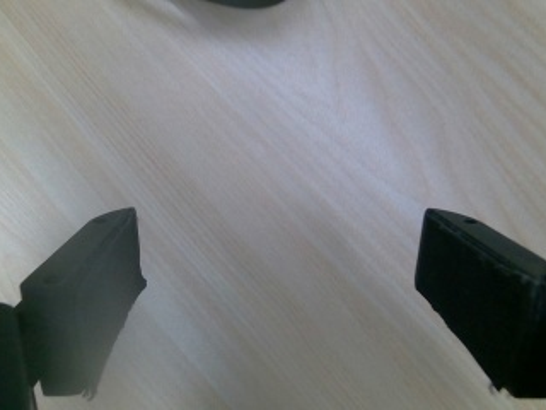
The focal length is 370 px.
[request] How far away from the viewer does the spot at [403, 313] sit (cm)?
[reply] It's about 17.5 cm away.
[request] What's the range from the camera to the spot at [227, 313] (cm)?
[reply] I'd say 17.6 cm.
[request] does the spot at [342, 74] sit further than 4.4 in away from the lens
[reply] Yep.
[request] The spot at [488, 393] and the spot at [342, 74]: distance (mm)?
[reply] I'd say 160 mm.
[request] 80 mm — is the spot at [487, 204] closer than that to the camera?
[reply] Nope.
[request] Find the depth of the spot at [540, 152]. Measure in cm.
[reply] That's 16.9 cm.
